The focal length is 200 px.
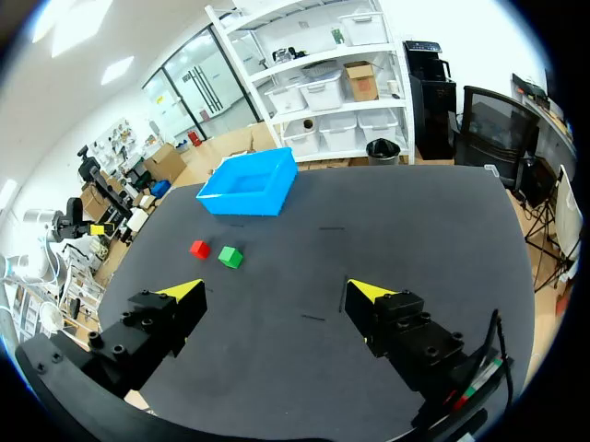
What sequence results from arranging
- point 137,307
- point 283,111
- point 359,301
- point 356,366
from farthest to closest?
point 283,111 → point 356,366 → point 359,301 → point 137,307

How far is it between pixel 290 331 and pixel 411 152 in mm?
1544

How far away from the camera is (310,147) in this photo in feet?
5.17

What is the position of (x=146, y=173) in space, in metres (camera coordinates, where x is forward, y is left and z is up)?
(3.212, 2.820, 0.849)

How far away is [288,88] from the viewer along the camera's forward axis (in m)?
1.24

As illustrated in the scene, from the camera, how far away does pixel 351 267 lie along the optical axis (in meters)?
0.28

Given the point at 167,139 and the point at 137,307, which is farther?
the point at 167,139

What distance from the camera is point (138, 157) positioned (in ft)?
10.09

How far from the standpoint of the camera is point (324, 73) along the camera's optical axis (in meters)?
1.14

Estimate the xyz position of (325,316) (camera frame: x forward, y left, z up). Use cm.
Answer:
(24.3, -5.9, -14.2)

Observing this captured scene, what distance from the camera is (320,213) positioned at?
37.9cm

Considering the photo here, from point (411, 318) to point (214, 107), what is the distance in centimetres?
427.3

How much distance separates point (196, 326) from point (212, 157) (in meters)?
3.12

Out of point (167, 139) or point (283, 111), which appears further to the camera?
point (167, 139)

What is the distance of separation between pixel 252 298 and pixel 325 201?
0.778 ft

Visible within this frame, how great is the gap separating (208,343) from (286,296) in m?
0.17

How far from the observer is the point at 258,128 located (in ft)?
10.12

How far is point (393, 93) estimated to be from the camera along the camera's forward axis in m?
1.05

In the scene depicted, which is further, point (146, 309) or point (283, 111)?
point (283, 111)

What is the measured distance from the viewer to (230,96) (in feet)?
10.31

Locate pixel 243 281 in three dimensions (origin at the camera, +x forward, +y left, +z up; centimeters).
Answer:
(33.6, 7.3, -12.1)

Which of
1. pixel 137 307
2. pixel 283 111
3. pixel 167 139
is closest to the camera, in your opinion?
pixel 137 307

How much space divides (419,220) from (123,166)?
4439mm
